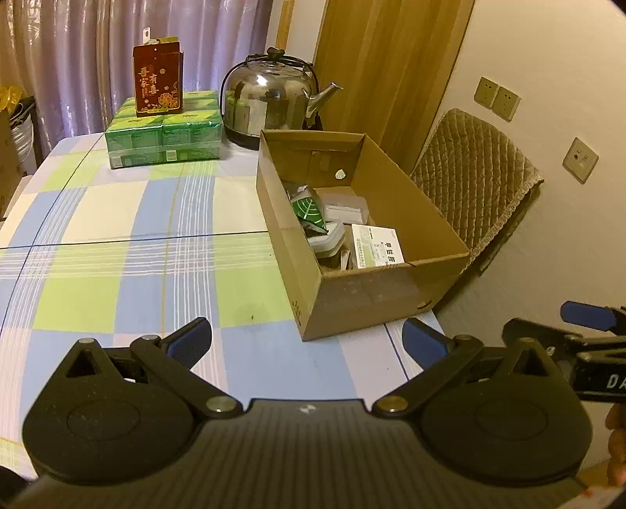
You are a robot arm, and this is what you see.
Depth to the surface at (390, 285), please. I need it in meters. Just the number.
0.316
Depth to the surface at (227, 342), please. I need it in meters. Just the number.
0.334
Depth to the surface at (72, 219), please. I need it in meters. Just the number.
0.414
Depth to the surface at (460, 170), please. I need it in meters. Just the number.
0.794
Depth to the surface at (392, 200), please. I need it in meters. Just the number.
0.494
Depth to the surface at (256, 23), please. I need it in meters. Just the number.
1.140
